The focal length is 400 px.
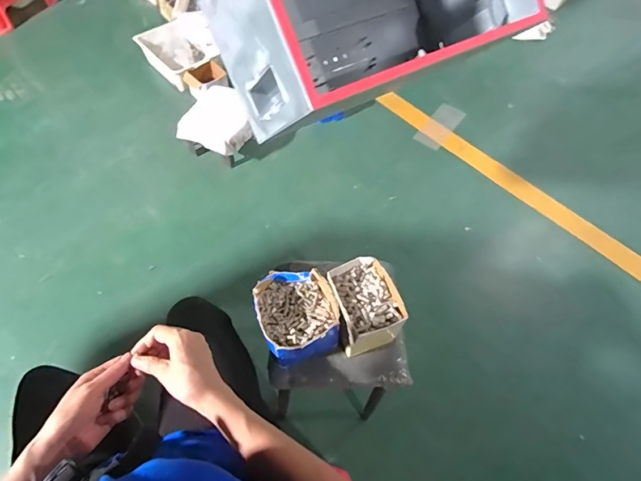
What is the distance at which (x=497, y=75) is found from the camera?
79.75 inches

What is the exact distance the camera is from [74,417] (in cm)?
43.3

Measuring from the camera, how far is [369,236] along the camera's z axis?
1.42m

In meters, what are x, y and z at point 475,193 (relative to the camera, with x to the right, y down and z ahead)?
(0.622, -0.190, 1.603)

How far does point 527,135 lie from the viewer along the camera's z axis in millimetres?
1916

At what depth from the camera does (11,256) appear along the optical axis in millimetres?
1351

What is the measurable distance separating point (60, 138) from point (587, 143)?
227.0 cm

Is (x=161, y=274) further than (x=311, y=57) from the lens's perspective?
Yes

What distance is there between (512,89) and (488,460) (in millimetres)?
1680

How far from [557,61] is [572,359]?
1.53 metres

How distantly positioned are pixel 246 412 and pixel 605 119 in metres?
2.03

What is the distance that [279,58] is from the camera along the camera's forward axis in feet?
1.96

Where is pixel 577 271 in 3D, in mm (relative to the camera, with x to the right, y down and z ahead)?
(871, 105, 1350)

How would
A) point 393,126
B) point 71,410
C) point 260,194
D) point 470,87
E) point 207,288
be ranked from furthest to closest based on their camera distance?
point 470,87, point 393,126, point 260,194, point 207,288, point 71,410

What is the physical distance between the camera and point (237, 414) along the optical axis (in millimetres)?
435

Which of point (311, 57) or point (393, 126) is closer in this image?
point (311, 57)

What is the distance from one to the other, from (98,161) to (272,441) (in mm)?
1503

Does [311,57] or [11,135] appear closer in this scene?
[311,57]

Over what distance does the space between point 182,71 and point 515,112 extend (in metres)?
1.55

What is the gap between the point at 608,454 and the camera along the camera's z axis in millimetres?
1078

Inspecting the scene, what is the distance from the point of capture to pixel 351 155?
5.409 feet

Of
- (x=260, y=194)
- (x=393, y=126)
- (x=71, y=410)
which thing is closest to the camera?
(x=71, y=410)

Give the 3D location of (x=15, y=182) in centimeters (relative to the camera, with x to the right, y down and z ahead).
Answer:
(-114.9, -21.8, 149.4)
